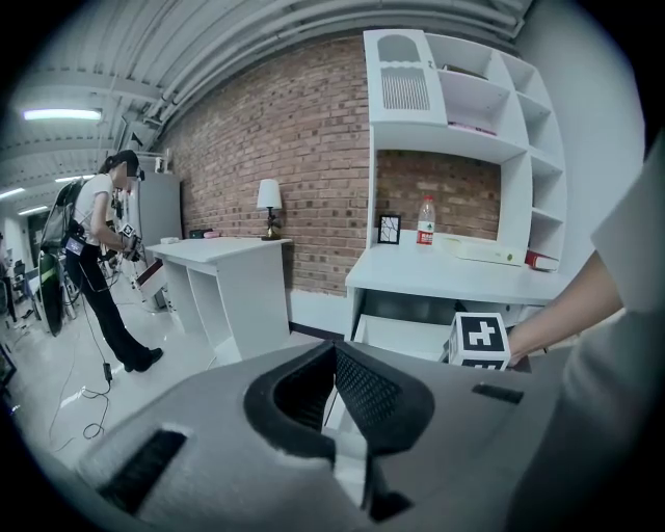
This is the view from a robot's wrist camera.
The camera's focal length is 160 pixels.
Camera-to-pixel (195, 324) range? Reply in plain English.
The picture puts pixel (195, 324) at a depth of 102.6 cm.
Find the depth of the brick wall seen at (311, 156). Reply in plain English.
The brick wall seen at (311, 156) sits 87.1 cm from the camera.
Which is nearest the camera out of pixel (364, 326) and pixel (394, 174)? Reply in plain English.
When pixel (364, 326) and pixel (394, 174) are compared by distance to the camera, the closer is pixel (364, 326).
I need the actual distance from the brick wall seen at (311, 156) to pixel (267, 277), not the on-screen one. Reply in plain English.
A straight line from the brick wall seen at (311, 156) to pixel (267, 277) would be 80.2 cm long.
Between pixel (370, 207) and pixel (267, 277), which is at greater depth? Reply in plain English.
Given pixel (370, 207) and pixel (267, 277), the farther one from the lens is pixel (267, 277).
